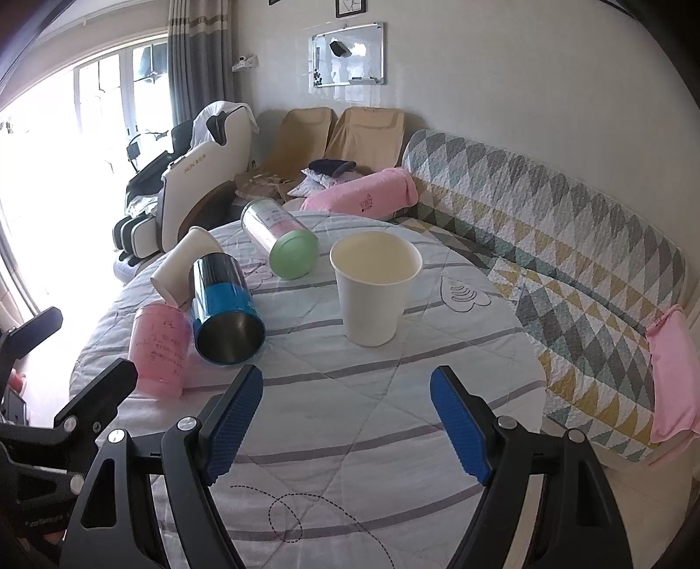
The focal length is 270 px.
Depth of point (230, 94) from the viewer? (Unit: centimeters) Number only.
189
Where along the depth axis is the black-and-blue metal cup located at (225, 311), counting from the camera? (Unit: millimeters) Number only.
199
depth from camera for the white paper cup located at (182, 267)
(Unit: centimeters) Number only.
27
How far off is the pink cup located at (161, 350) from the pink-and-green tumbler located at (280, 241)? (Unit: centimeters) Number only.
17
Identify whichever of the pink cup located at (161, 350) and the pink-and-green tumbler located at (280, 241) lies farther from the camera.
pink-and-green tumbler
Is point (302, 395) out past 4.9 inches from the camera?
yes
